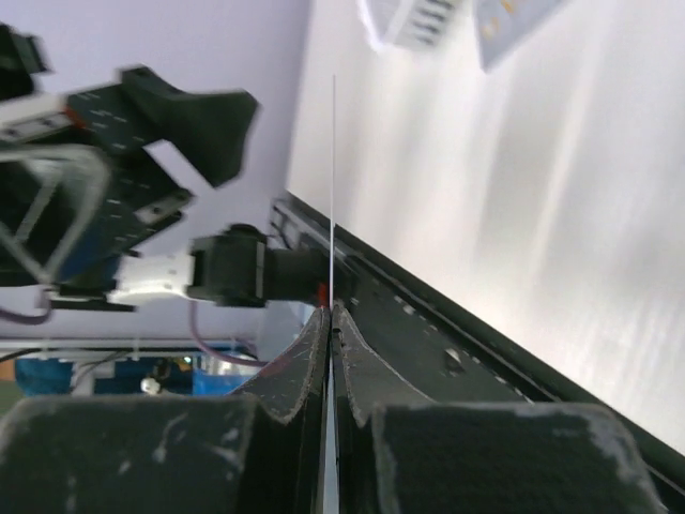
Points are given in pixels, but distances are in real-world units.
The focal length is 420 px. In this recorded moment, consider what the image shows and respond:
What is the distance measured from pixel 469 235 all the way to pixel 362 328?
165mm

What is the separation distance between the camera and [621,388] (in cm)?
18.0

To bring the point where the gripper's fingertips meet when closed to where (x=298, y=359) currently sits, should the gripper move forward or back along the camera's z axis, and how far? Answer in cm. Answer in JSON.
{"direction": "back", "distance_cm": 5.3}

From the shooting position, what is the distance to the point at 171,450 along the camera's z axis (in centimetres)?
3.1

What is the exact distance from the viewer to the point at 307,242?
576 mm

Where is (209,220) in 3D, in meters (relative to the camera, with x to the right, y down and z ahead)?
(-0.240, -0.073, 0.755)

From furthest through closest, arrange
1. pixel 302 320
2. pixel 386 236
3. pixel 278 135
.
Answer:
1. pixel 278 135
2. pixel 302 320
3. pixel 386 236

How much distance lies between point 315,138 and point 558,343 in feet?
1.515

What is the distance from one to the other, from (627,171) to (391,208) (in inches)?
8.33

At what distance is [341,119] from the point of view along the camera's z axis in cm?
50.3

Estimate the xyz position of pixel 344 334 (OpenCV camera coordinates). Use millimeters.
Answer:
(0, 20, 114)

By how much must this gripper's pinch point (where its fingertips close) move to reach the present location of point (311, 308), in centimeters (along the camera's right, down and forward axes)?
(-3.5, 4.2, 39.2)

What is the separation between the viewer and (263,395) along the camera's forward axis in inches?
2.89

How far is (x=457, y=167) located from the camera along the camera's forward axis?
294 millimetres

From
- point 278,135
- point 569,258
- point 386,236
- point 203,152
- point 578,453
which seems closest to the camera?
point 578,453

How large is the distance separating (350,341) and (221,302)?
357 millimetres

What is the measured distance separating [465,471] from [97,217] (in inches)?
7.77

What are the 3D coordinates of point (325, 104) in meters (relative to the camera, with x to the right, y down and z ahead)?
(-0.022, -0.208, 0.558)

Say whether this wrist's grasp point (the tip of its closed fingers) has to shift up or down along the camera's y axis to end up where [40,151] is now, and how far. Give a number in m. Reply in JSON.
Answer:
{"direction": "up", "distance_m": 0.067}

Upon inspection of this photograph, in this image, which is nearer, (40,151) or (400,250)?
(40,151)

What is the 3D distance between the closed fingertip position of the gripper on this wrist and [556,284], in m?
0.131

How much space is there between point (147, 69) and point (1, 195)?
132 mm

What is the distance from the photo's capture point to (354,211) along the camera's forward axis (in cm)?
45.2

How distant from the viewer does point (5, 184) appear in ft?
0.662

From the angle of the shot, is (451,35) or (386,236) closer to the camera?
(451,35)

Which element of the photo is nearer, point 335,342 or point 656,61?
point 335,342

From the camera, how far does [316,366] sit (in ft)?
0.301
